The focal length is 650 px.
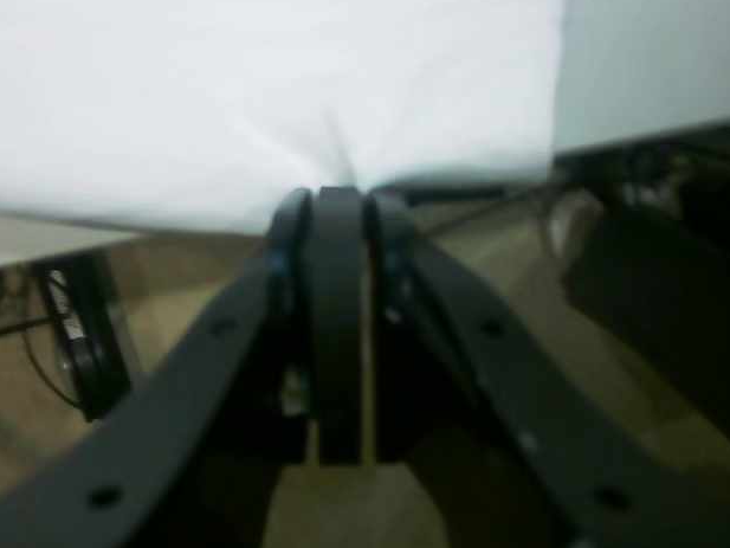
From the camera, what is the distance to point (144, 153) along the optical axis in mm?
144

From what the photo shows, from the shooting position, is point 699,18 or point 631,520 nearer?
point 631,520

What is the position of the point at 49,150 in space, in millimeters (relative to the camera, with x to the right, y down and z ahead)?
(-69, -27, 145)

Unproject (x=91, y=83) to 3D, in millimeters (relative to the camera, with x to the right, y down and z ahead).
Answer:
(-60, -42, 145)

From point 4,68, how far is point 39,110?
1.2 centimetres

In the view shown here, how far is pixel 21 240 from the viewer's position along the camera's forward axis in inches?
6.53

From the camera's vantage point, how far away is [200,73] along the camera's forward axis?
0.144m

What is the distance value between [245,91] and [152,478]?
100 millimetres

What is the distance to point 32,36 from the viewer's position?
0.144 m

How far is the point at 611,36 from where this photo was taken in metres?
0.159

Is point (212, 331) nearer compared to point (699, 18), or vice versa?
point (212, 331)

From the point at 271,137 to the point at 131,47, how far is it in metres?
0.038

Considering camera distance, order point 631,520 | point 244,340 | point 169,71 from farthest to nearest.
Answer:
1. point 169,71
2. point 244,340
3. point 631,520

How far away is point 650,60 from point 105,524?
0.525ft

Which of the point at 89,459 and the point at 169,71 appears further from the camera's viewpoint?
the point at 169,71

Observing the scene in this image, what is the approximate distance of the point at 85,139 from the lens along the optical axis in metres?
0.145

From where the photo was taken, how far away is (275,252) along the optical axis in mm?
101

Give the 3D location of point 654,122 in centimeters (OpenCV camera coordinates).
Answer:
(7.6, -4.0, 16.6)

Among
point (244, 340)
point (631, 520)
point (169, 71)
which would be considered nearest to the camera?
point (631, 520)

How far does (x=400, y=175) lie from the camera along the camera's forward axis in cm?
13.0

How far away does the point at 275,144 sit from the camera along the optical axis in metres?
0.139

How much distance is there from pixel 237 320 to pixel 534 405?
0.040m
